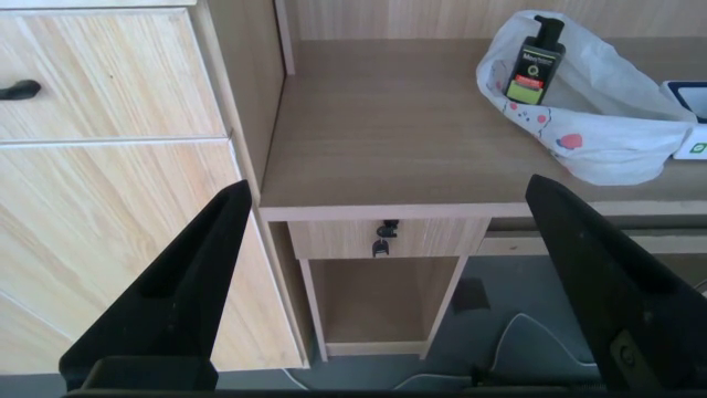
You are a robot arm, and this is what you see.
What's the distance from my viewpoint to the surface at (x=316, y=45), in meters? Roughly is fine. 0.74 meters
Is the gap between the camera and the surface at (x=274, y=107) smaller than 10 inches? No
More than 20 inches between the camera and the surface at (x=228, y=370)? Yes
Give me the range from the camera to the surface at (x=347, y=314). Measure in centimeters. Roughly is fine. 100 centimeters
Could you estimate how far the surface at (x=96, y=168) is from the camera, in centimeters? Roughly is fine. 42 centimeters
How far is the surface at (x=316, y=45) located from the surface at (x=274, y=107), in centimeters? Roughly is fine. 24 centimeters
